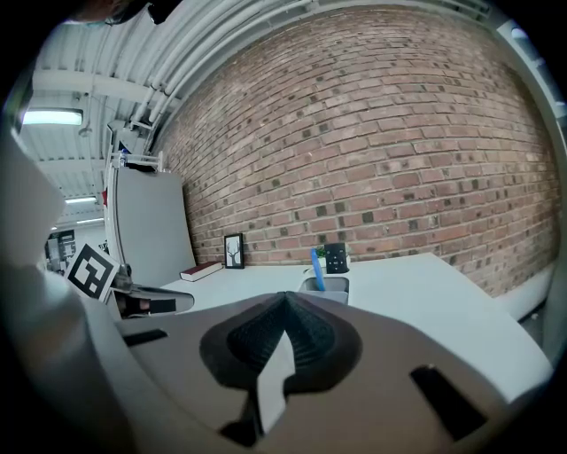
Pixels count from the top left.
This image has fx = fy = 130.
the spot at column 235, row 300 depth estimate	40.3 cm
shallower of the spot at column 258, row 131 and the spot at column 393, row 133	the spot at column 393, row 133
camera-to-spot at column 313, row 159 distance	53.6 cm
Distance (the spot at column 258, row 131, the spot at column 393, row 133)	64.9 cm
proximity winner the spot at column 368, row 242 vs the spot at column 180, row 303	the spot at column 180, row 303
the spot at column 325, row 145 z-depth	50.5 cm
